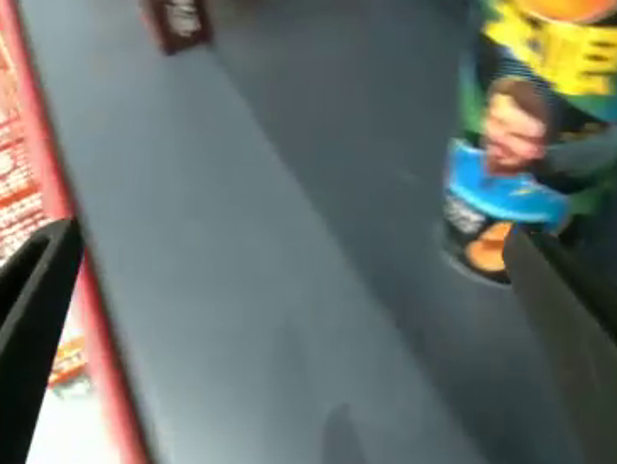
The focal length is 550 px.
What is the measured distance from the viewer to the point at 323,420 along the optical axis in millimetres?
253

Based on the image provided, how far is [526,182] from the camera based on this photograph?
229 millimetres

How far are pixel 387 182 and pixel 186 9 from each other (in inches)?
7.76

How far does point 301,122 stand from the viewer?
380mm

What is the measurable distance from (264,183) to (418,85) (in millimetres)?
131

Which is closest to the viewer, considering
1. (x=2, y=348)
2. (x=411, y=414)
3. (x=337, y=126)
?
(x=2, y=348)

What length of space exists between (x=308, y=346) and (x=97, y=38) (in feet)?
1.123

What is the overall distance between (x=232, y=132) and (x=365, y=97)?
0.310ft

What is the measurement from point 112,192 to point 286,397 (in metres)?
0.181

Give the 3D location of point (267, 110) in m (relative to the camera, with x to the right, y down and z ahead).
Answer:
(-0.029, -0.084, 0.390)

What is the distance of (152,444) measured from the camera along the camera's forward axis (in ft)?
0.825

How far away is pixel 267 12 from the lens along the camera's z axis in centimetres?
46.3

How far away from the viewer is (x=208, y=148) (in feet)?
1.219

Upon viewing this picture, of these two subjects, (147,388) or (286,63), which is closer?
(147,388)

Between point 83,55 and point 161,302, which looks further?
point 83,55

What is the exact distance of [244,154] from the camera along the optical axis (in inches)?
14.34

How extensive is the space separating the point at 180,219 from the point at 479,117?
0.184m

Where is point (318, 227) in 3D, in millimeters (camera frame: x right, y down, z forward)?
(5, -2, 323)

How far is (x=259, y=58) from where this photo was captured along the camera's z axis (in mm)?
427

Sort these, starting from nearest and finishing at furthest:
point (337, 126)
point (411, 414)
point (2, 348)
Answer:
point (2, 348), point (411, 414), point (337, 126)

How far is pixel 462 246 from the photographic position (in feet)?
0.917

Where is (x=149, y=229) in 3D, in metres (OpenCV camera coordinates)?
(-0.096, -0.002, 0.331)

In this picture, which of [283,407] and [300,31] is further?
[300,31]
